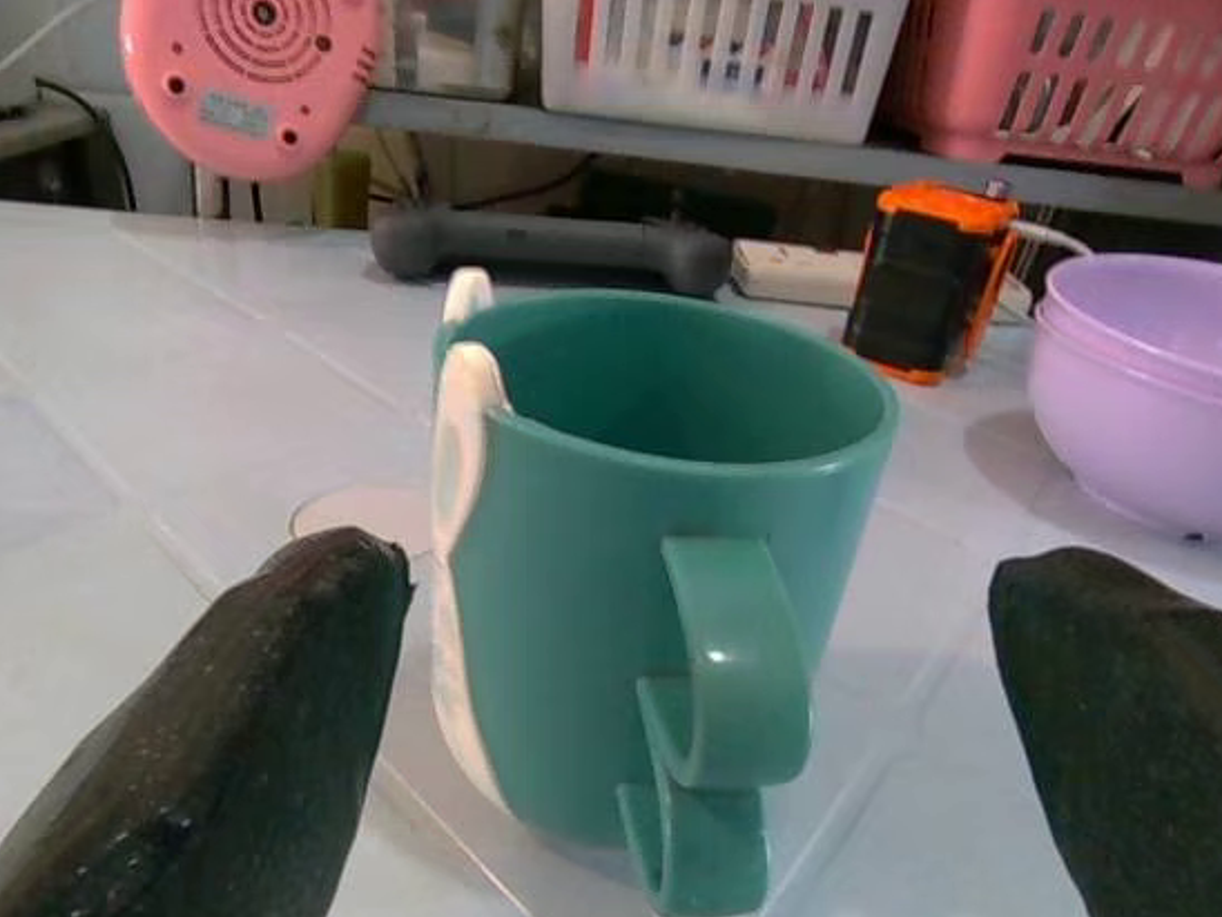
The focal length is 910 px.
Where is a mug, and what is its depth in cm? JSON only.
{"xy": [652, 509], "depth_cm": 13.0}
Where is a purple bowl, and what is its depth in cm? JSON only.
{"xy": [1176, 409], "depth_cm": 30.6}
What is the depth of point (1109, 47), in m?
0.570
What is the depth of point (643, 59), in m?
0.558
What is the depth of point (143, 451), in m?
0.316
